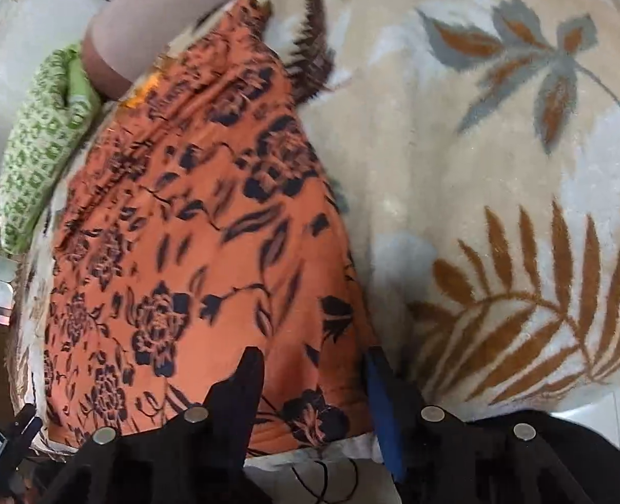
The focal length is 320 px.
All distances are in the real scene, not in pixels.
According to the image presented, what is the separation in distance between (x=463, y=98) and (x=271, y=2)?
0.318m

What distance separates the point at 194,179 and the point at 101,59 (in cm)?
62.5

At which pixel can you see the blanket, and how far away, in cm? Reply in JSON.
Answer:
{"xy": [533, 165], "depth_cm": 11.6}

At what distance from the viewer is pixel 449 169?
13.4 centimetres

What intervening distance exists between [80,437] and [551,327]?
43.0cm

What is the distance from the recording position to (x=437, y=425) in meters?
0.068

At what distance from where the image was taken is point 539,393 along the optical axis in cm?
10.8

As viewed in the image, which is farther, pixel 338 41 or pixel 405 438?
pixel 338 41

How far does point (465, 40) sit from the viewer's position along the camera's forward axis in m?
0.145

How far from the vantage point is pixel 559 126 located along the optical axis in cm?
11.1

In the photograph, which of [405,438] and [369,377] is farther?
[369,377]

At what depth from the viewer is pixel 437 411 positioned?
0.073 meters

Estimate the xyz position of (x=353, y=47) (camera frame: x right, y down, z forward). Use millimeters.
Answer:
(29, -140, 181)

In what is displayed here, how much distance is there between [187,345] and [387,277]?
12.1 centimetres

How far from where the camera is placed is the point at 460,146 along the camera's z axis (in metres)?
0.133

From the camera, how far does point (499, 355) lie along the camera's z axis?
11.4cm

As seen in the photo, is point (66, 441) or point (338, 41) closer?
point (338, 41)

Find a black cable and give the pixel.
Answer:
(323, 479)

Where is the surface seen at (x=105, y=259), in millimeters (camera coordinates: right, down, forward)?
(-214, 5, 279)
